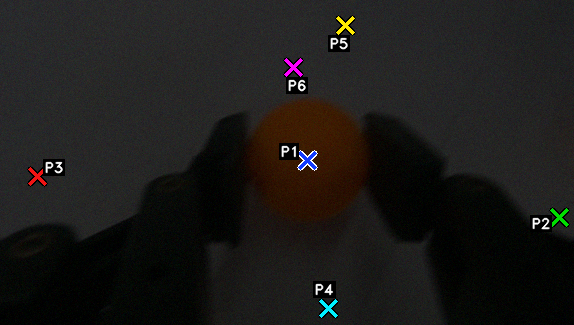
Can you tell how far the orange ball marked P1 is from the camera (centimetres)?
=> It's about 7.5 centimeters away.
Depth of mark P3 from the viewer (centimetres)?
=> 11.2 centimeters, roughly.
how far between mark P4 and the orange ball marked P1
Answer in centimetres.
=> Somewhere around 6.1 centimeters.
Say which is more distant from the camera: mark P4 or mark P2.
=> Mark P2 is farther.
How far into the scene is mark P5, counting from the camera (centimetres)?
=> Mark P5 sits about 15.9 centimeters away.
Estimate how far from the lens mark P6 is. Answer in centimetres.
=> The depth is 14.5 centimeters.
